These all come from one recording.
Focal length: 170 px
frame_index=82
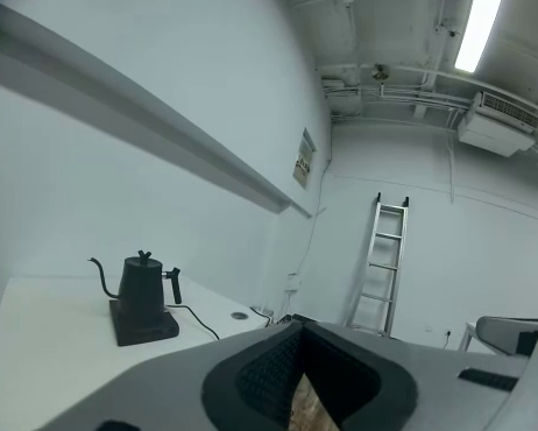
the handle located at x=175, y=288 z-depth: 0.51 m
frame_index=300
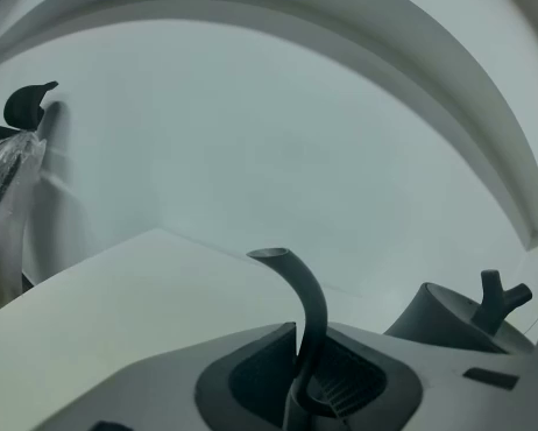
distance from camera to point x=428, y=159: 0.37 m
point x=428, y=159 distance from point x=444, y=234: 0.26 m
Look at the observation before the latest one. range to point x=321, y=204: 2.38 m
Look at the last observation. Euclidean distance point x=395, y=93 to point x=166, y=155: 0.61 m
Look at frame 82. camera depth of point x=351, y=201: 2.21 m
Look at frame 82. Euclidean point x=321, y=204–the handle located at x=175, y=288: 2.16 m
